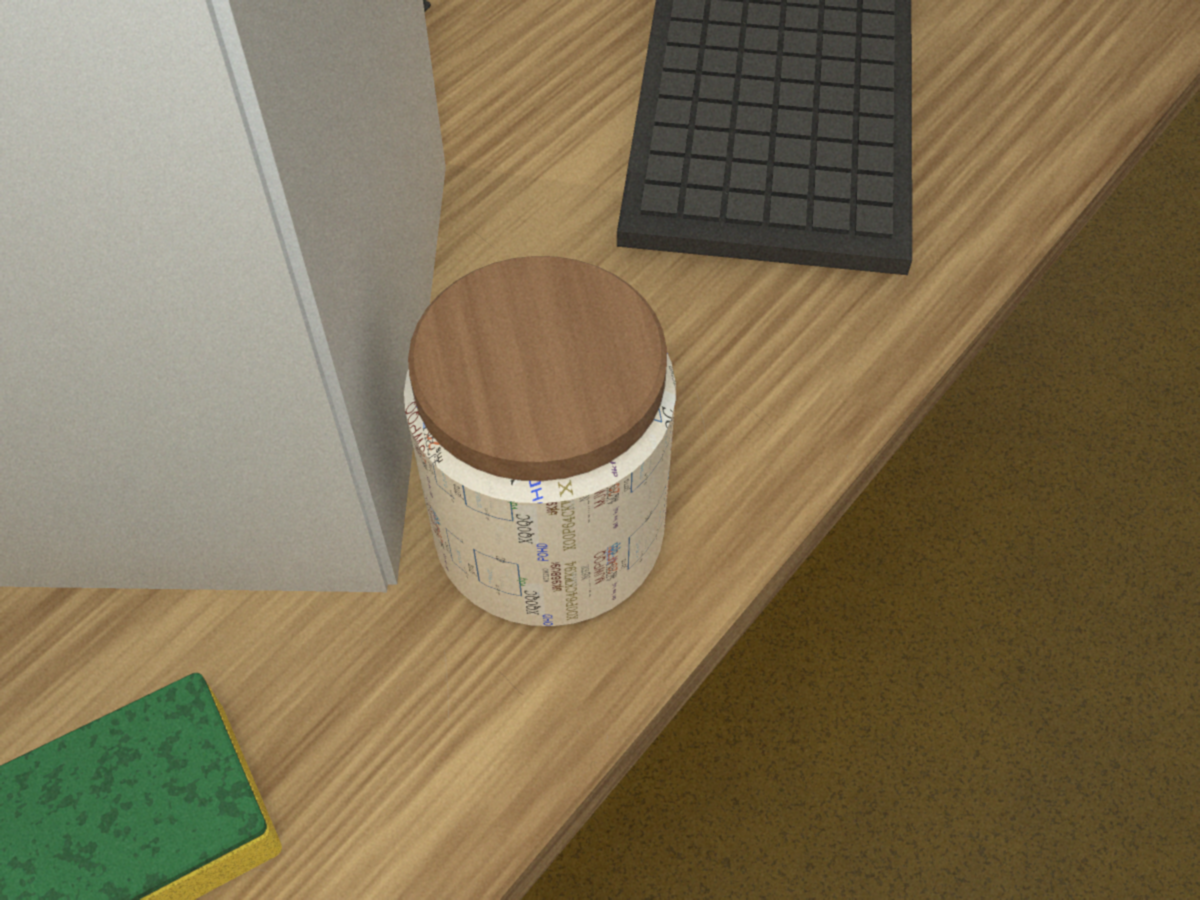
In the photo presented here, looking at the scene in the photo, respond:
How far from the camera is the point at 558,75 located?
63.9cm

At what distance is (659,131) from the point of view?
592mm

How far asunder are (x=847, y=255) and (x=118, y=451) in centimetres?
31.6

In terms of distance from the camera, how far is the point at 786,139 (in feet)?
1.933

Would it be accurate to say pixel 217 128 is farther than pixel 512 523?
No

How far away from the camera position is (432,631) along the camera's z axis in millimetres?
471

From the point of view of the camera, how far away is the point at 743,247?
1.846ft

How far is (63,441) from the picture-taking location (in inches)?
15.63

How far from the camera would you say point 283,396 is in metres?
0.375

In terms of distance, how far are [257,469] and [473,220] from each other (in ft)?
0.704

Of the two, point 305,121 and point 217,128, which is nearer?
point 217,128

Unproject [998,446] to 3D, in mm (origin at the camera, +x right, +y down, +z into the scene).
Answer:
(394, -3, 1259)

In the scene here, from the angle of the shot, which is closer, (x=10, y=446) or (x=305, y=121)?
(x=305, y=121)

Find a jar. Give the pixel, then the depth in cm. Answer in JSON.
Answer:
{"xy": [542, 436], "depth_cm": 38.2}

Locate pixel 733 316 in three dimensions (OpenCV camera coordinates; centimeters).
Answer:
(5.8, -5.8, 55.3)

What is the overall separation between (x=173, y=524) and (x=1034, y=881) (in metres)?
0.835

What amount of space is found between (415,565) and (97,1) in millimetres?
266

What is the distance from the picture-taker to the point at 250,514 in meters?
0.433
